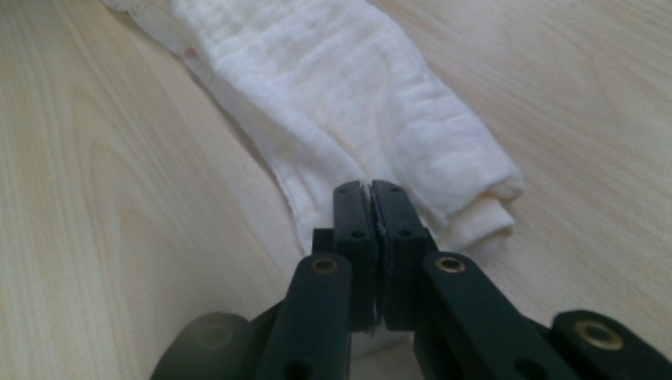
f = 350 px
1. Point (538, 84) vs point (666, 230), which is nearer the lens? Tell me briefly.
Point (666, 230) is the nearer one.
